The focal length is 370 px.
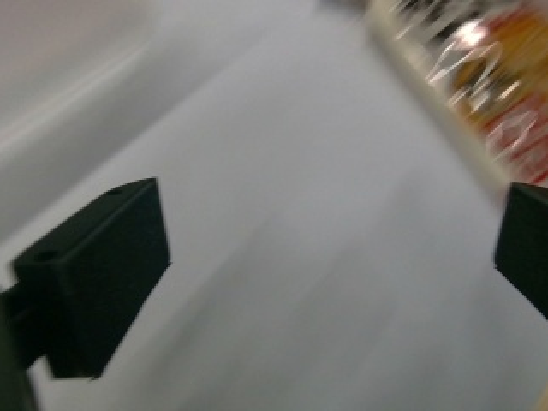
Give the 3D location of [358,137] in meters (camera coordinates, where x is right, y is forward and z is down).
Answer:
(0.035, 0.151, -0.028)

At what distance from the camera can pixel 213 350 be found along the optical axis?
121 mm

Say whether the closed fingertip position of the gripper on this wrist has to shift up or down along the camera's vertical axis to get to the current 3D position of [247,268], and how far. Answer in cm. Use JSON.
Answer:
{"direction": "down", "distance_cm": 2.0}

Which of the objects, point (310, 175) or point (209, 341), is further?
point (310, 175)

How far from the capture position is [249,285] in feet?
0.423

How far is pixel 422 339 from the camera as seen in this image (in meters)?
0.118

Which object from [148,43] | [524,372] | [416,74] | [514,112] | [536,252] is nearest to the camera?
[536,252]

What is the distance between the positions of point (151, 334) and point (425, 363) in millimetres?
89

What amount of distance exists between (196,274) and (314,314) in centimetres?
4.3

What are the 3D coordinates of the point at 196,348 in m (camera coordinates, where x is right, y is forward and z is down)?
(-0.025, 0.122, 0.046)

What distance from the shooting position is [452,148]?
14.7 centimetres

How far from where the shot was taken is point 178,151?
0.501ft

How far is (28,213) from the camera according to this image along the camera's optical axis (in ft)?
0.476

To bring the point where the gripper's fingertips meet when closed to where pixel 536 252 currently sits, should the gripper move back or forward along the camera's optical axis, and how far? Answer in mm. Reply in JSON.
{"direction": "back", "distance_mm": 33}

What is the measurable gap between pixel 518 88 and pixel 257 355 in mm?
139

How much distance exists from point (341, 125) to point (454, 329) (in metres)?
0.089

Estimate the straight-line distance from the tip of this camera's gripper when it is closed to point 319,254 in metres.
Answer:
0.027

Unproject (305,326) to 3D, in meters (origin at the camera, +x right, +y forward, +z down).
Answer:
(0.011, 0.122, 0.040)

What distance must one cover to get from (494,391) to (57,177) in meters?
0.173

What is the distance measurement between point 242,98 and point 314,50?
4.2 centimetres

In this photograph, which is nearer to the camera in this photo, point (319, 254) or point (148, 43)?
point (319, 254)

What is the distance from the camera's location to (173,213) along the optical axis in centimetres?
14.2

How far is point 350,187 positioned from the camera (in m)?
0.142

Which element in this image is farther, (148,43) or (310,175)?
(148,43)

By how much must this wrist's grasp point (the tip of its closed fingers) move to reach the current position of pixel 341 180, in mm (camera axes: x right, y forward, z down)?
(7, 33, -12)

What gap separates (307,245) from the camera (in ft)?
0.438

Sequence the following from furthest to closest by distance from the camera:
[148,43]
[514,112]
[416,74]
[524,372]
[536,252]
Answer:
[148,43] > [416,74] > [514,112] > [524,372] > [536,252]
